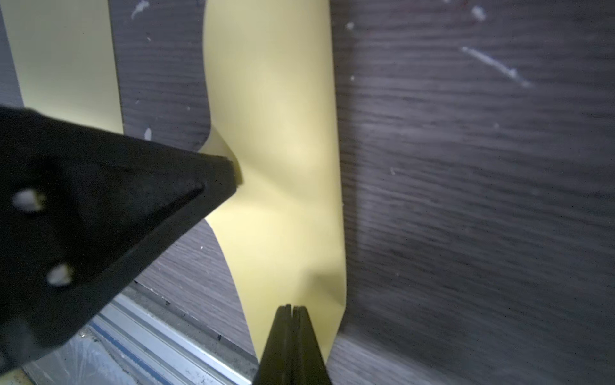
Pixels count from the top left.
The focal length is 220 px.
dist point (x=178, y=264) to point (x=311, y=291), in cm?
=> About 9.8 cm.
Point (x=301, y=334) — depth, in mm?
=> About 77 mm.
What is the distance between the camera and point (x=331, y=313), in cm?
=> About 10.1 cm.
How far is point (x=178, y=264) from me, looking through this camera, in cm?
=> About 14.7 cm.
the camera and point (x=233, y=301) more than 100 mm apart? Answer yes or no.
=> Yes.
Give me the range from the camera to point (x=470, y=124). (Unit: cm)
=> About 6.7 cm.
